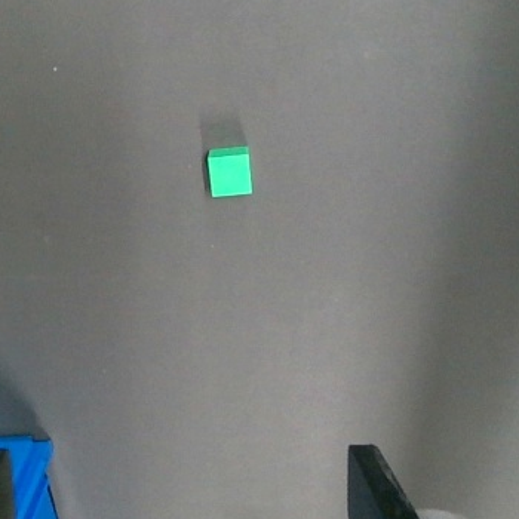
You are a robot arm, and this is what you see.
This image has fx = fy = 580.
Could you tell me whether the green cube would fit into a gap 3 inches wide?
yep
